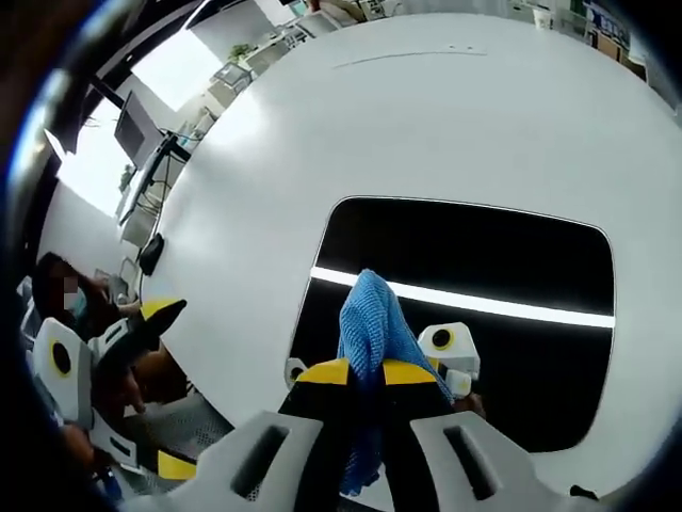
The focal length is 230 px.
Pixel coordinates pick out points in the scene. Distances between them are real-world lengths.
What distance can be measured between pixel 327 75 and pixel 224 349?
46.8cm

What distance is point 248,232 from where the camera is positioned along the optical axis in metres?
0.22

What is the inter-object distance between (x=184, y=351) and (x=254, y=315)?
14.8cm

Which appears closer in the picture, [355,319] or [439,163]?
[355,319]

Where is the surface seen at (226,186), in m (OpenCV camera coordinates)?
(-0.191, -0.110, 0.288)

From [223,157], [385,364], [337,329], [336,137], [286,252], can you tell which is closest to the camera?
[385,364]

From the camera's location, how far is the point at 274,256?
196 mm

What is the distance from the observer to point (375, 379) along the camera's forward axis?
0.09 m

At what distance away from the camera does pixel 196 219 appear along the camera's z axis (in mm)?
300

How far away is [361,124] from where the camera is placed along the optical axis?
0.22m

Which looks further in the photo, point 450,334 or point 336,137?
point 336,137

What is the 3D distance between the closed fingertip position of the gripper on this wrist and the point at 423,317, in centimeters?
3.7

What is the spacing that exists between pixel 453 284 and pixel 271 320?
0.14 metres

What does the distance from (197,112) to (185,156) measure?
10.671ft

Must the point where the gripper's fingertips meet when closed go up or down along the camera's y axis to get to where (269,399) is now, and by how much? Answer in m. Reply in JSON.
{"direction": "down", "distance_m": 0.061}

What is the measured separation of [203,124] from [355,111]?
4.02m

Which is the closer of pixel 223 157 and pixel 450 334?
pixel 450 334

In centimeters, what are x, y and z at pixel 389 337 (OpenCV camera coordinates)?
(1.7, 3.7, 10.1)

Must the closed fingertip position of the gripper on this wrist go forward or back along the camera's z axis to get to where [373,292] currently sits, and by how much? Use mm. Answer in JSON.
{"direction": "back", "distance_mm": 20}

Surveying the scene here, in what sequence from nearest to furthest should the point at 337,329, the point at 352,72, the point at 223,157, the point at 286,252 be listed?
the point at 337,329
the point at 286,252
the point at 352,72
the point at 223,157

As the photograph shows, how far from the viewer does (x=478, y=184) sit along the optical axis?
0.15 meters

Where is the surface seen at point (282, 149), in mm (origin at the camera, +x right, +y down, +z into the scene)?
(-91, -142, 258)

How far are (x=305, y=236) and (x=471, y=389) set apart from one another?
171mm

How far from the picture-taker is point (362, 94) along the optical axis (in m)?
0.25

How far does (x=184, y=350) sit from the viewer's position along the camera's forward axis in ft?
0.69

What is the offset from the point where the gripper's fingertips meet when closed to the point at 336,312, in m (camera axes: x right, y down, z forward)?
(-0.023, -0.019, 0.024)

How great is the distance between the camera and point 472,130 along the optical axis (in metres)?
0.16
